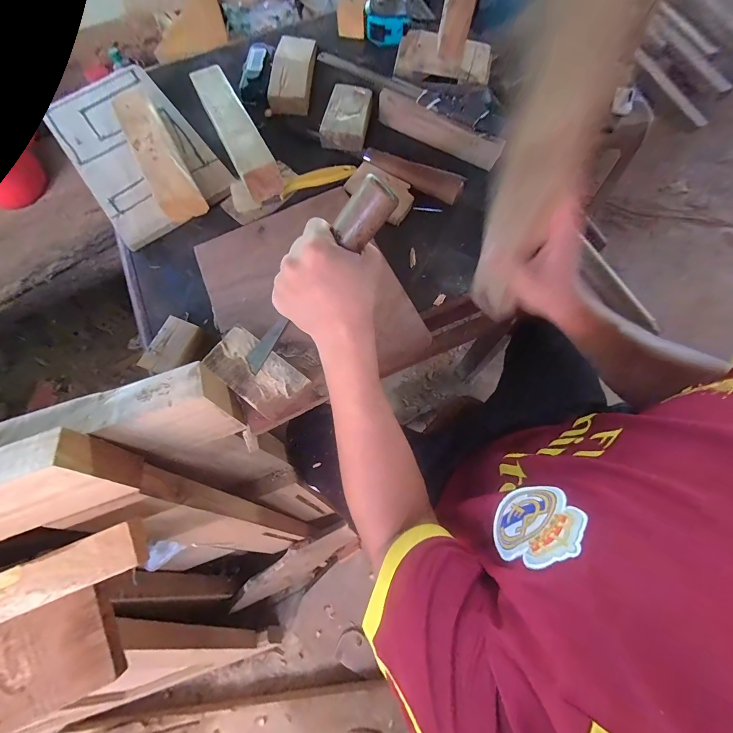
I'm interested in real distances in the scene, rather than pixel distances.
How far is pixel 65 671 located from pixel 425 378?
99.9 centimetres

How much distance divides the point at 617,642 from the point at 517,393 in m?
0.543

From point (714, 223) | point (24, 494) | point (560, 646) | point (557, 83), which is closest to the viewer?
point (560, 646)

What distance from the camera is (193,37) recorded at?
23.56 inches

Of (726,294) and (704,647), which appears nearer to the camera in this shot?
(704,647)

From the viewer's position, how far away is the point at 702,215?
4.637 feet

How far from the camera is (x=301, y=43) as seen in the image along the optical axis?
20.83 inches

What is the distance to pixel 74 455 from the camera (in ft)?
0.877

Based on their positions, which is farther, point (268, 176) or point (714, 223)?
point (714, 223)

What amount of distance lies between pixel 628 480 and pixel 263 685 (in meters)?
1.136

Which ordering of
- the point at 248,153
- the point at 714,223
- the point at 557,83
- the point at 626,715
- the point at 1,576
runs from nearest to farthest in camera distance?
the point at 626,715 → the point at 1,576 → the point at 248,153 → the point at 557,83 → the point at 714,223

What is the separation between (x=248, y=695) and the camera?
857mm

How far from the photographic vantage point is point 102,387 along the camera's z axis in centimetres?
120.9

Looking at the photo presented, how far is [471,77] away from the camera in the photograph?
1.675ft

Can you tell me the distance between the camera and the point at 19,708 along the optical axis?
0.306 m

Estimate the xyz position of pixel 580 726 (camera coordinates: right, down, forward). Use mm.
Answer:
(79, 133, 123)

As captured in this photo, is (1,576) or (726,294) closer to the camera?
(1,576)

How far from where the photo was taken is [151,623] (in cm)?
54.9

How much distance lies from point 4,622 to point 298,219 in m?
0.523

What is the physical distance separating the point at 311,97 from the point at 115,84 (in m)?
0.321

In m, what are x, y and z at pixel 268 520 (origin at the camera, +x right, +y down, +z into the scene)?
(-0.169, 0.265, 0.574)

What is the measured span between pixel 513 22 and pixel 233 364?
1.032 metres

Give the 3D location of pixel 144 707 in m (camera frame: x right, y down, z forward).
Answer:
(-0.578, 0.885, 0.867)
